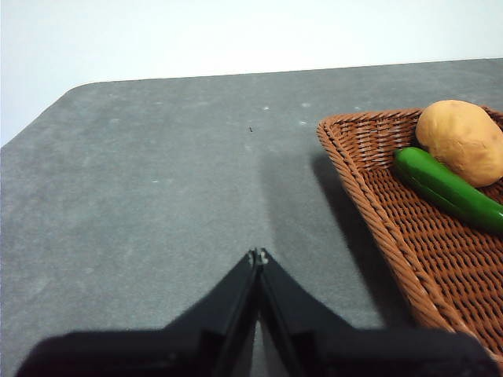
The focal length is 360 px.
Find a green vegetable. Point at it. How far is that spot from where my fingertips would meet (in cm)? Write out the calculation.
Where the fingertips would meet: pixel (260, 274), depth ≈ 12.3 cm
Green vegetable: pixel (448, 189), depth ≈ 30.5 cm
Ahead = object depth - fingertip depth = 30.5 - 12.3 = 18.2 cm
Right of the fingertips ≈ 16.1 cm
Down from the fingertips ≈ -2.9 cm
Total distance = √(ahead² + right² + down²) = √(18.2² + 16.1² + (-2.9)²) = 24.5 cm
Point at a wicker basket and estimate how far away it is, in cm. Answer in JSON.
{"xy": [370, 195], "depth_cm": 25.2}
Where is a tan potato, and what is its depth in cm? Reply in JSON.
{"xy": [463, 139], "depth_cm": 31.8}
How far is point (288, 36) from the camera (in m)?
0.717
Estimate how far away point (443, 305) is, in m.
0.179
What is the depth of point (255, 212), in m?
0.346
